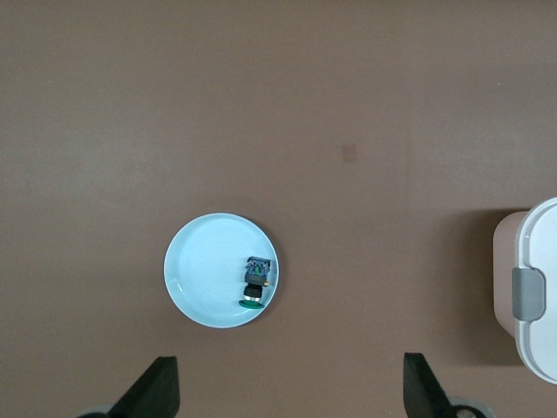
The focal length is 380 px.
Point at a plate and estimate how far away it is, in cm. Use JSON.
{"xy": [208, 252], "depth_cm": 62.1}
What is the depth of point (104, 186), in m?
0.624
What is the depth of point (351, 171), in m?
0.614
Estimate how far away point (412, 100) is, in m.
0.609
